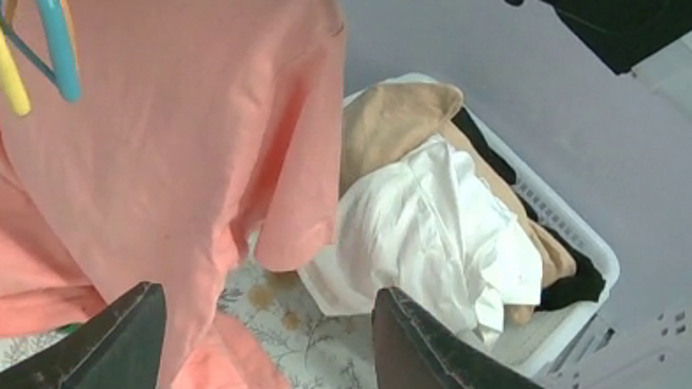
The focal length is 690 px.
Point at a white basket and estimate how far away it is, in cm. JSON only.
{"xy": [529, 345], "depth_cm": 71.9}
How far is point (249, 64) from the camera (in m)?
0.389
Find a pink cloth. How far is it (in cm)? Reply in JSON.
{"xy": [199, 138], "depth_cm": 44.1}
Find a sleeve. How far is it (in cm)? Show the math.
Location: (301, 161)
Edge pixels: (272, 147), (340, 152)
Apparent span = √((340 - 272)² + (152 - 147)²) = 68 px
Actual span ≈ 4.4 cm
Distance = focal length · actual span / apparent span = 690 · 4.4 / 68 = 44.6 cm
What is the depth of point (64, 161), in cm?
52.8
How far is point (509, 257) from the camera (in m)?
0.701
